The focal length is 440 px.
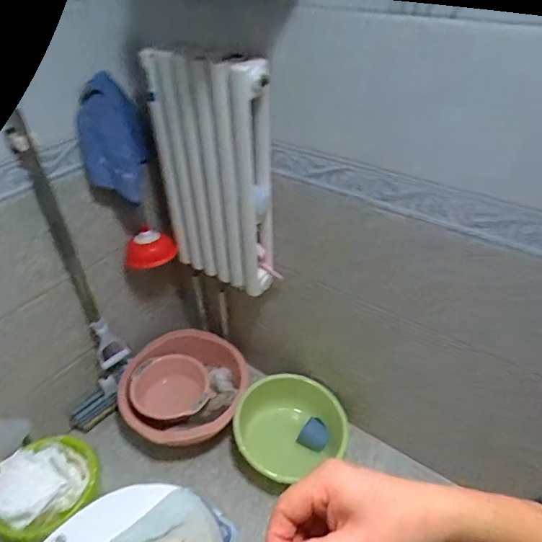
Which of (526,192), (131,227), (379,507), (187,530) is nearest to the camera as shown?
(379,507)

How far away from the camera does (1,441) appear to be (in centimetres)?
115.5

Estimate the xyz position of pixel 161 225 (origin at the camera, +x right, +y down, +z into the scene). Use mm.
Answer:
(-326, -137, 1298)

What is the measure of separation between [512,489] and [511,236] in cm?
77.0

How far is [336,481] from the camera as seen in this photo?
11.86 inches

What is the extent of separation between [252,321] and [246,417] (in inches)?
12.28

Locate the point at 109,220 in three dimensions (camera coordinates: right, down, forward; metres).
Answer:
(-0.442, -0.137, 1.188)

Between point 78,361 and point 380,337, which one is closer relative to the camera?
point 380,337

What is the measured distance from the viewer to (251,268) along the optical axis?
1149mm

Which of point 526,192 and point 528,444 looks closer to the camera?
point 526,192

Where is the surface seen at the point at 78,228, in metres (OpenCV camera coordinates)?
(-0.507, -0.111, 1.148)

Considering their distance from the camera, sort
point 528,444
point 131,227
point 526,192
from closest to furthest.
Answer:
point 526,192 → point 528,444 → point 131,227

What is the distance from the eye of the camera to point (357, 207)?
864 mm

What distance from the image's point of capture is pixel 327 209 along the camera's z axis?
3.008 ft

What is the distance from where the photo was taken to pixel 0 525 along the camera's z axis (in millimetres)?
1023

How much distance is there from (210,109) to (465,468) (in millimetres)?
1150

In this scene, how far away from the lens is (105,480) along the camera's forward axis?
1275 millimetres

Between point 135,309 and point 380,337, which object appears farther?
point 135,309

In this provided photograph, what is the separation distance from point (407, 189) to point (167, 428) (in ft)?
3.116

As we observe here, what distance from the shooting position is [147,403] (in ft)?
4.603

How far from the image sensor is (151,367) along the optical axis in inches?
55.40

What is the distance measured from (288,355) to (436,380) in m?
0.461

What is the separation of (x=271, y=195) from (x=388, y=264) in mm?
299
